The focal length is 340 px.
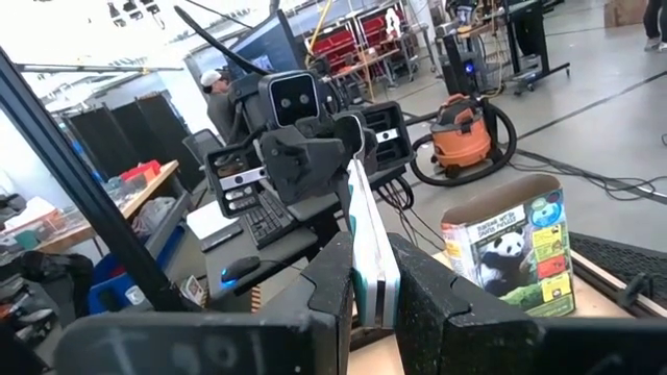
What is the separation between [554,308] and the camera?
592mm

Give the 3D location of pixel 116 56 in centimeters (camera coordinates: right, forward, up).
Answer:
(-288.9, 435.6, 175.5)

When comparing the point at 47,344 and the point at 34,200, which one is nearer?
the point at 34,200

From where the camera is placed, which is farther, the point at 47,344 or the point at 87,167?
the point at 47,344

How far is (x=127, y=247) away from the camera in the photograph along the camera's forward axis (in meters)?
0.543

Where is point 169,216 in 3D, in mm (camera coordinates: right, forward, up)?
(-1372, 2738, -202)

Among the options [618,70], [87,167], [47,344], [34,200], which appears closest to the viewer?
[87,167]

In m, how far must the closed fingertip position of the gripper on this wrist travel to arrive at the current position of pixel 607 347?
0.076

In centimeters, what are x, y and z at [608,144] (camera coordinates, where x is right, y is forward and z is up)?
(224.7, 277.9, 39.2)

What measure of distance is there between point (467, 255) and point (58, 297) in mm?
2580

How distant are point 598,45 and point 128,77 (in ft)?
22.310

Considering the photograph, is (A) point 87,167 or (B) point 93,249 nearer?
(A) point 87,167

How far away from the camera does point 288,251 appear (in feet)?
3.473

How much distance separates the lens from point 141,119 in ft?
11.924

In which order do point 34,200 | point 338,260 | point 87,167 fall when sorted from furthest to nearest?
point 34,200 → point 87,167 → point 338,260

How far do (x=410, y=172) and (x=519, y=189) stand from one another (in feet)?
10.115

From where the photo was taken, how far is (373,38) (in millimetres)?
5787

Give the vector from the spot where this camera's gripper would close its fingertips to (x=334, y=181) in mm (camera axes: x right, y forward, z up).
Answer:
(-13, 156, 26)

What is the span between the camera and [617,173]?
241.6cm

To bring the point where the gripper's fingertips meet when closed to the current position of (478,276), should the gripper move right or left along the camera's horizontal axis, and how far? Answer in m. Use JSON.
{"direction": "right", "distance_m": 0.220}

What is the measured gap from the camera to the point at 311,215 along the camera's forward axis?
41.56 inches

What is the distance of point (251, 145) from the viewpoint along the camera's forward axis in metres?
0.281

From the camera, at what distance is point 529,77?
4.615m

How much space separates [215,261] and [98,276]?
1932mm

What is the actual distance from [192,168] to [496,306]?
419.2cm

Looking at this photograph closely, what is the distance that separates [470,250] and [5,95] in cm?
68.6

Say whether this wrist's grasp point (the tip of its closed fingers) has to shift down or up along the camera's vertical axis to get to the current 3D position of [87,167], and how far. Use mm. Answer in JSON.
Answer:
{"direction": "up", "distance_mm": 55}
